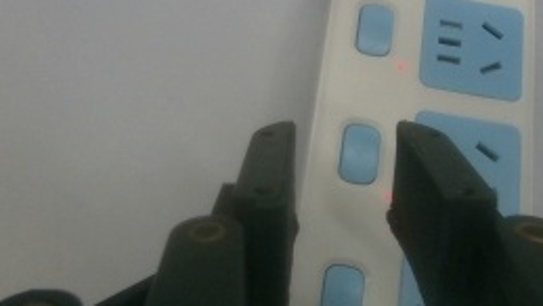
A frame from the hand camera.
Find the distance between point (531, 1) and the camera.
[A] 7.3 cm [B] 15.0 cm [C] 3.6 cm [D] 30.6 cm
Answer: B
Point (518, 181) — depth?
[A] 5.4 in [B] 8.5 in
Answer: A
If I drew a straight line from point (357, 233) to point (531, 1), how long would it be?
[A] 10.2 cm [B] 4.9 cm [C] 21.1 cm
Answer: A
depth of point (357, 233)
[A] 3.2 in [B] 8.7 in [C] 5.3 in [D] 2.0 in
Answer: C
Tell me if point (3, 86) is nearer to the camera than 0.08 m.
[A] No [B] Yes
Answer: A
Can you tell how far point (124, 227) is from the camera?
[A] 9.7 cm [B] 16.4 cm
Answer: B
